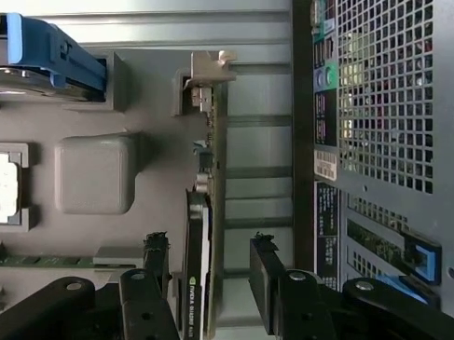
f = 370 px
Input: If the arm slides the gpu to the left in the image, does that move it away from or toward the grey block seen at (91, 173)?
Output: Toward.
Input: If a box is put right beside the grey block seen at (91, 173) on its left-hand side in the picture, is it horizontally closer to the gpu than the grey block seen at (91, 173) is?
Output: No.
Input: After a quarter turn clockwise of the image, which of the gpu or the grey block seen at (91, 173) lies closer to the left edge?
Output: The gpu.
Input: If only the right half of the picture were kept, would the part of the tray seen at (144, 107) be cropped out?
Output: Yes.
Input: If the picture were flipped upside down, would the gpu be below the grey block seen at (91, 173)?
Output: No.
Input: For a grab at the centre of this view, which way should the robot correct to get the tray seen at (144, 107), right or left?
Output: Left.
